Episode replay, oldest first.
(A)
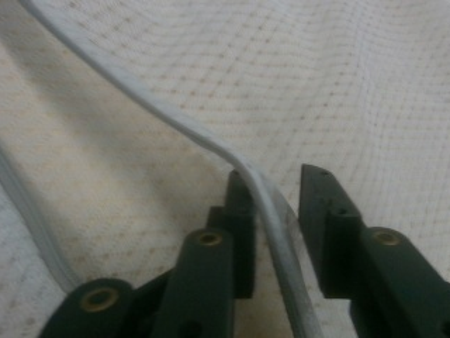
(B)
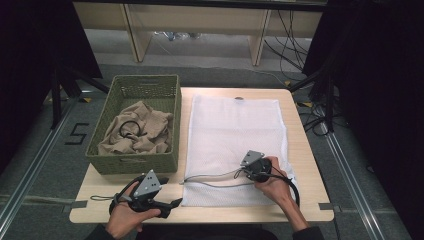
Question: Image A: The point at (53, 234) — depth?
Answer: Approx. 9 centimetres.

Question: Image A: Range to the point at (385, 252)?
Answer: Approx. 6 centimetres.

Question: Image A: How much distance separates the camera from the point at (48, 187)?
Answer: Approx. 9 centimetres.

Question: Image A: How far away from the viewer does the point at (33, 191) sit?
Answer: Approx. 9 centimetres.

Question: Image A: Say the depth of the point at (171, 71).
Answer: Approx. 13 centimetres.

